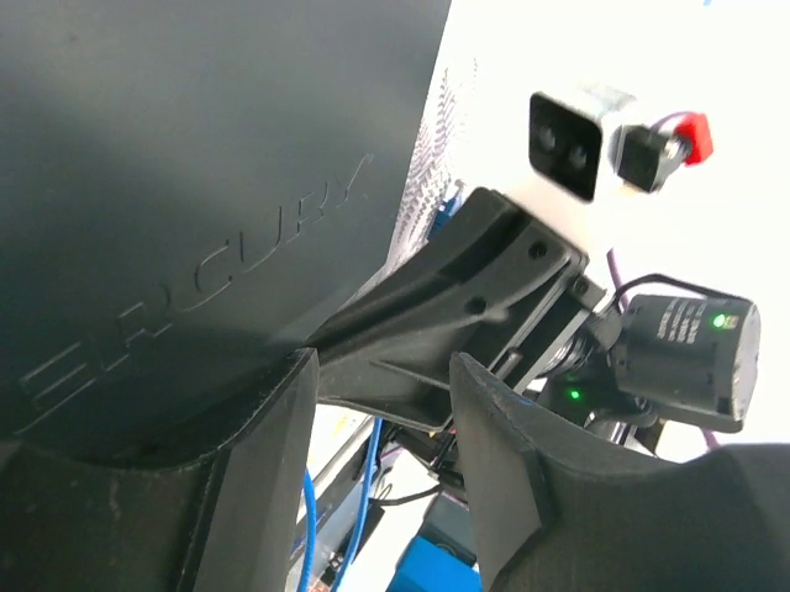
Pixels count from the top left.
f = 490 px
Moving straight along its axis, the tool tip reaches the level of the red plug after 9.0cm.
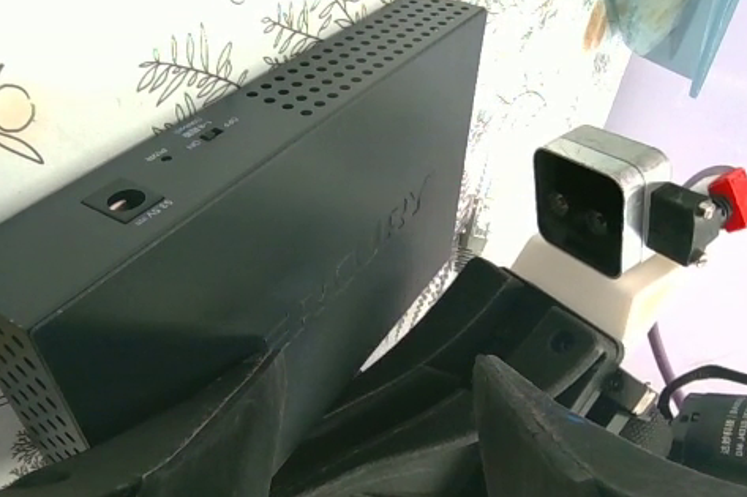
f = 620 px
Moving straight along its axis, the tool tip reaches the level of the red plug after 6.9cm.
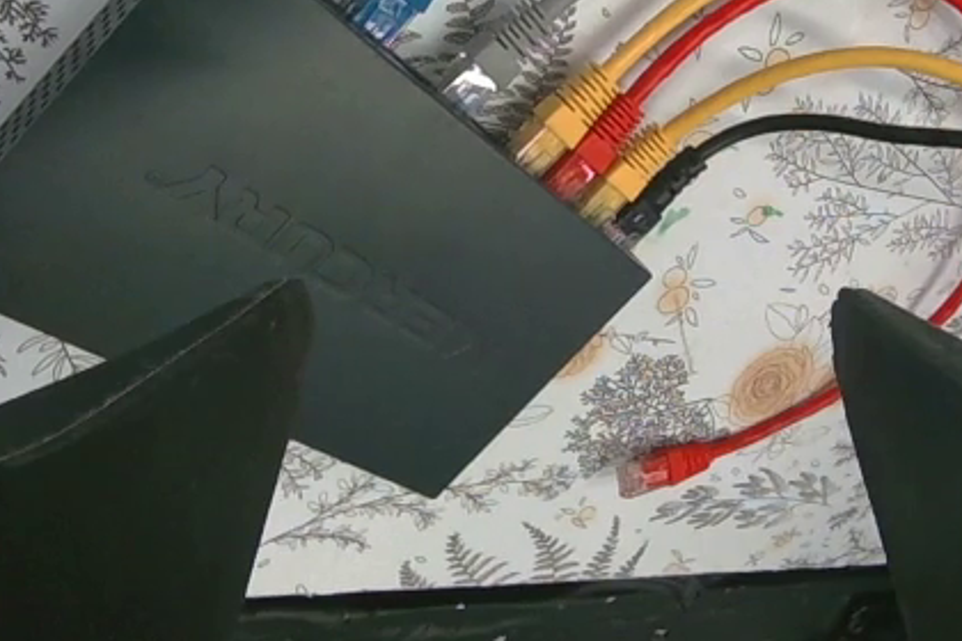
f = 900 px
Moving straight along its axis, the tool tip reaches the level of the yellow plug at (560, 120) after 9.0cm.
